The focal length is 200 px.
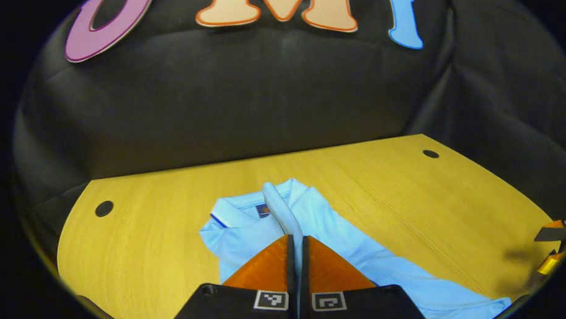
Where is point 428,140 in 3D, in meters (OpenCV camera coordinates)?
(0.468, -0.070, 0.510)

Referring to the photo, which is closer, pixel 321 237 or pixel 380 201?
pixel 321 237

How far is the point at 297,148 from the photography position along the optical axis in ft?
1.498

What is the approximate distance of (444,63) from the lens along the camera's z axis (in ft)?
1.415

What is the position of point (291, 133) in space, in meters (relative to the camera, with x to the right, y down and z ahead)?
(0.019, -0.064, 0.430)

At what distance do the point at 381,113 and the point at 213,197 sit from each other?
464mm

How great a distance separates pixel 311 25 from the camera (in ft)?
1.009

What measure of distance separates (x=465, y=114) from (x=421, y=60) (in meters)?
0.355

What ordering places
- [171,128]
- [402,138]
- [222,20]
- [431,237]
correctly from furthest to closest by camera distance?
[402,138], [171,128], [222,20], [431,237]

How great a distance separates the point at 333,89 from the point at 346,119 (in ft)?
0.303

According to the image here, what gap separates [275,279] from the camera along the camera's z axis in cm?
8.4

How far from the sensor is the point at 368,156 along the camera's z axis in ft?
1.408

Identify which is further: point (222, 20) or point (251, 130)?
point (251, 130)

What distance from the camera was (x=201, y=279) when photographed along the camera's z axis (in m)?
0.176

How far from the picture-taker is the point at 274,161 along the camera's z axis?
0.426 meters

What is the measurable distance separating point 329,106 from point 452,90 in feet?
1.839

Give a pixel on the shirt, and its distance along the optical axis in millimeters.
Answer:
(338, 241), 224 millimeters

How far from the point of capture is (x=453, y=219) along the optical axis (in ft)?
0.730
